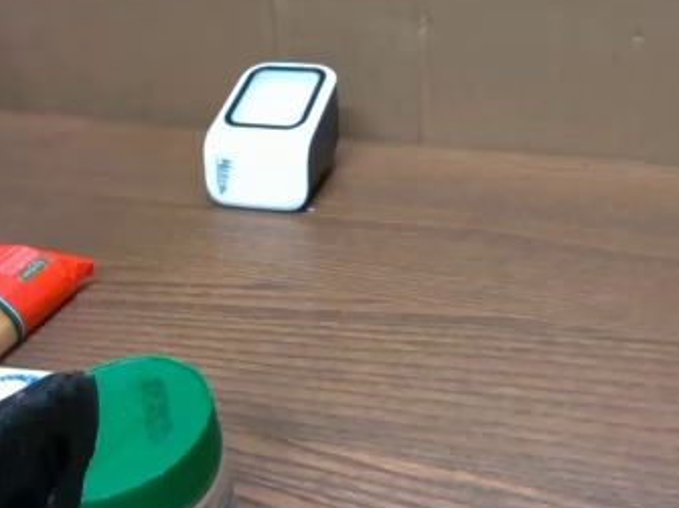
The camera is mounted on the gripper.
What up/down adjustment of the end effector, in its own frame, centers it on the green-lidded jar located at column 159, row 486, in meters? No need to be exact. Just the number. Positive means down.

0.11

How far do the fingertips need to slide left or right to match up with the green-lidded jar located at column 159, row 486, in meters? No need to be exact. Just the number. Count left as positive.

0.08

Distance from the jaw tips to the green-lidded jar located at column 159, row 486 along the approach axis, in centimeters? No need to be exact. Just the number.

8

